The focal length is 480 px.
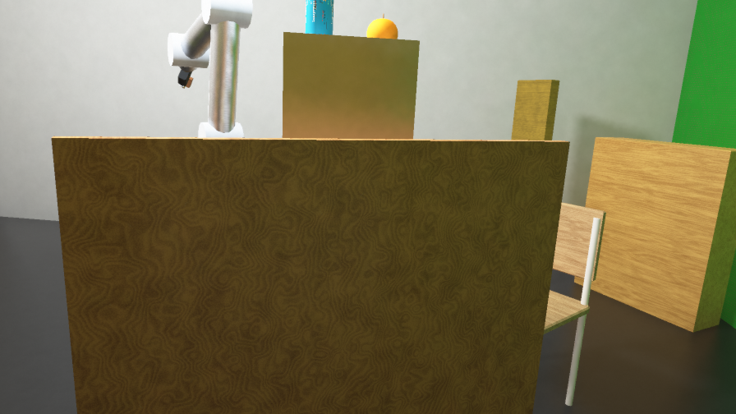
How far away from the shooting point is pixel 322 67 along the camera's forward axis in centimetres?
84.3

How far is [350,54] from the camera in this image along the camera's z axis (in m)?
0.843

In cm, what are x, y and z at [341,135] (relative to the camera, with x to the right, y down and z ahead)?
(-4.8, -12.9, 87.2)

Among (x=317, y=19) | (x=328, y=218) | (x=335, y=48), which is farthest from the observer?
(x=317, y=19)

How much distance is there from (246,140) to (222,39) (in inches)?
29.99

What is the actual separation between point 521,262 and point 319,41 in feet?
1.666

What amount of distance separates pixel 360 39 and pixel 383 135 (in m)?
0.172

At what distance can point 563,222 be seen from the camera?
1.993 meters

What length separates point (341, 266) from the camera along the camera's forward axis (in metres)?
0.637

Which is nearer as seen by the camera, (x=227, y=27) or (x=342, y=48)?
(x=342, y=48)

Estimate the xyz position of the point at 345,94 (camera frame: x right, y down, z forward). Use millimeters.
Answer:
(-40, -201, 857)

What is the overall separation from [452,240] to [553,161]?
221mm

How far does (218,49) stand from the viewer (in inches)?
47.22

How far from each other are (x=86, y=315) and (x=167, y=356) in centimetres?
10.0

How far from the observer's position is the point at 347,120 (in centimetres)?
86.7

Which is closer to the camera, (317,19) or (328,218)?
(328,218)

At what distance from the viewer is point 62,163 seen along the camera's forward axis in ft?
1.539

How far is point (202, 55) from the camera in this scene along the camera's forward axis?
140.1 cm

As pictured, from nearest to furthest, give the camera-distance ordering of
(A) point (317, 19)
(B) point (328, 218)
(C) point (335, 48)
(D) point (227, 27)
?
(B) point (328, 218) < (C) point (335, 48) < (A) point (317, 19) < (D) point (227, 27)

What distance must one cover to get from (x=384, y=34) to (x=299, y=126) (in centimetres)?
28.5

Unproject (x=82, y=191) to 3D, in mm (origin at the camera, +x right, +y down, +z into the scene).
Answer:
(-286, -15, 482)

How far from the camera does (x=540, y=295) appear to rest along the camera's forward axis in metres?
0.829
